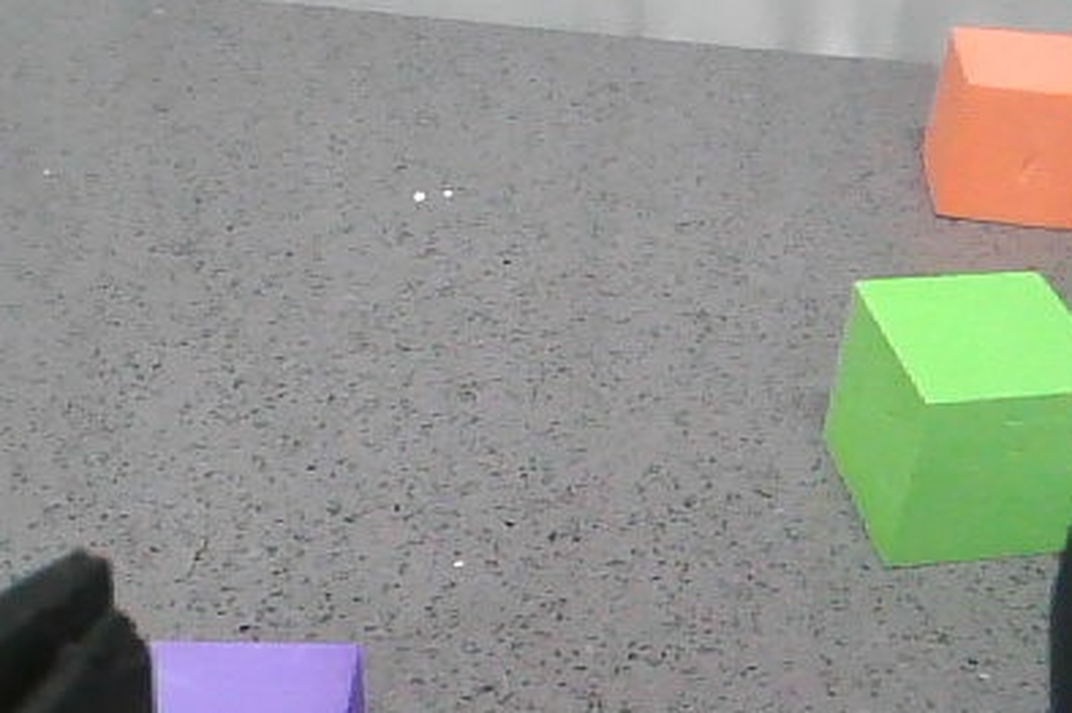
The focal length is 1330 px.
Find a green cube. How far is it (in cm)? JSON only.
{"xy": [978, 404], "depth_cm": 35.8}
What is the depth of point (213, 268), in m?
0.49
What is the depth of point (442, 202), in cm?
54.3
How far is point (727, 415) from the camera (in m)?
0.44
